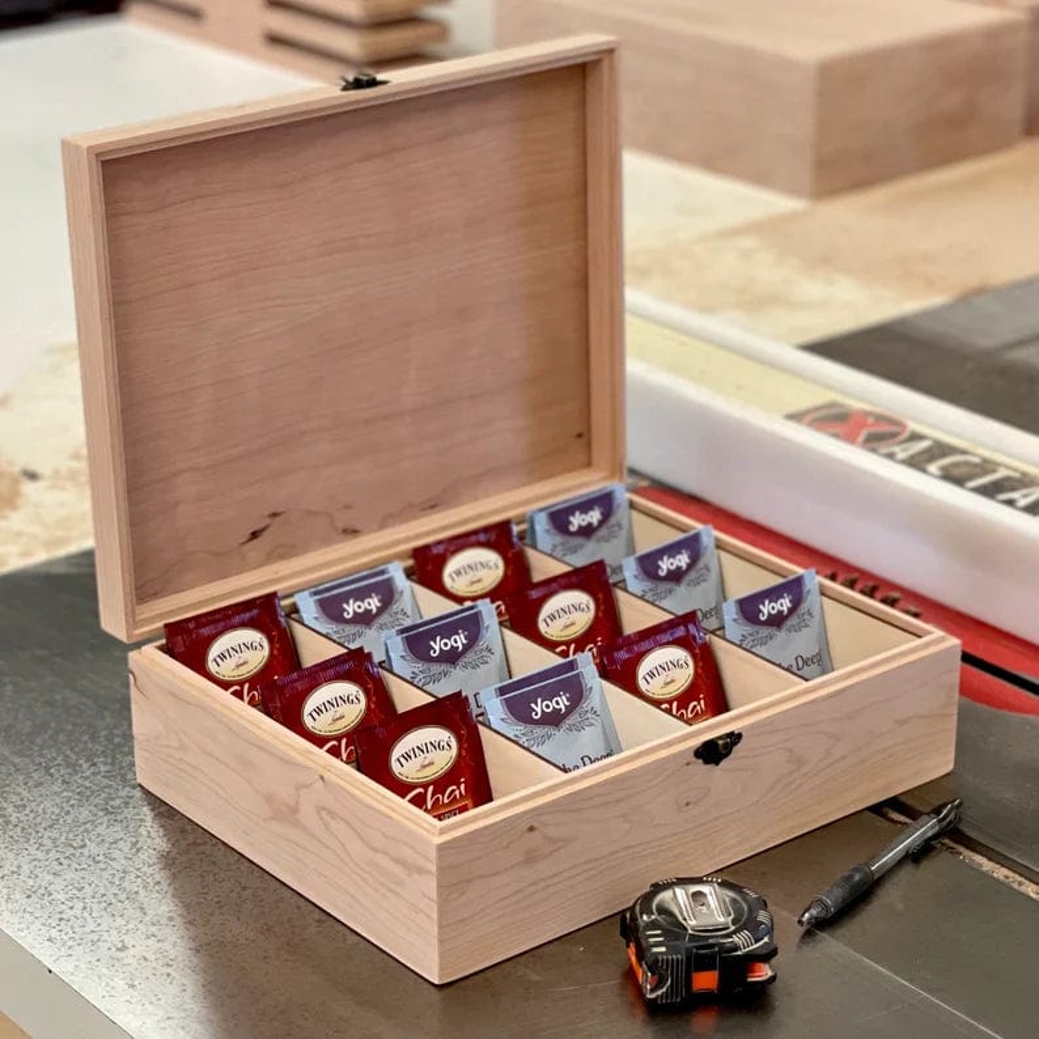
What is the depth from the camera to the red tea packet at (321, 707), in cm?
212.5
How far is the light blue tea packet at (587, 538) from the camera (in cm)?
233.5
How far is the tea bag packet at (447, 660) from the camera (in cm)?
218.2
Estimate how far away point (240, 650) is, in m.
2.18
